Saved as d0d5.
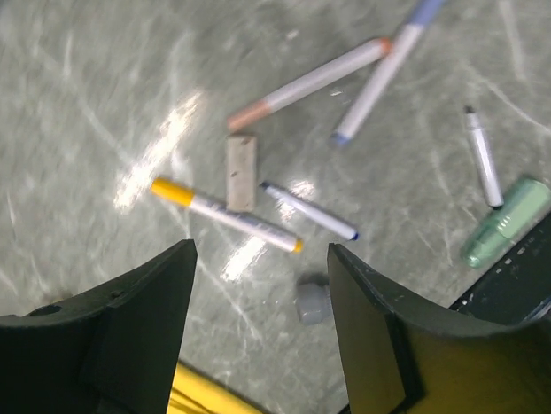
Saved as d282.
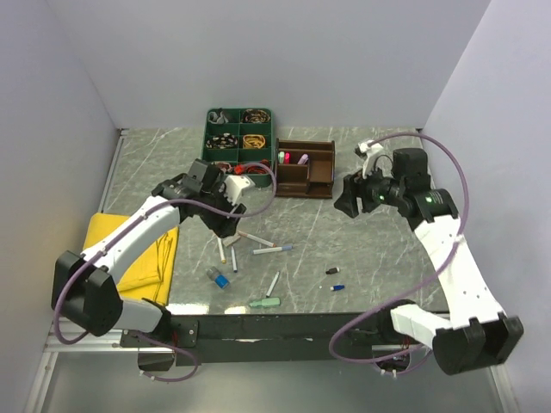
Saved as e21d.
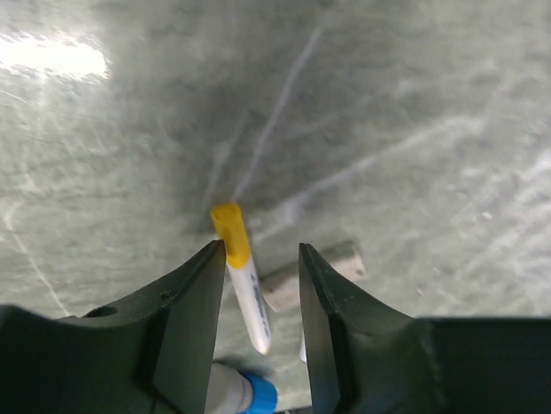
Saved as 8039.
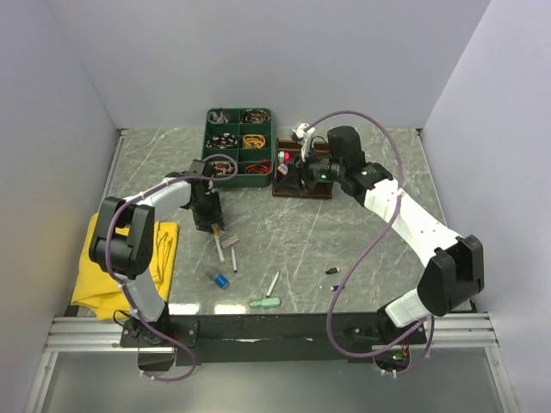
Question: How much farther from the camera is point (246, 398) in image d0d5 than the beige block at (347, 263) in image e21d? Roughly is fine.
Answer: 15 cm

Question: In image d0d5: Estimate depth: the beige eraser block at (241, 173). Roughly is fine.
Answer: 25 cm

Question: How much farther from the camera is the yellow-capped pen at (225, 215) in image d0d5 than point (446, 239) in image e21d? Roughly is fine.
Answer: 6 cm

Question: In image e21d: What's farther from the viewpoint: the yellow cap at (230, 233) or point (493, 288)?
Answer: Point (493, 288)

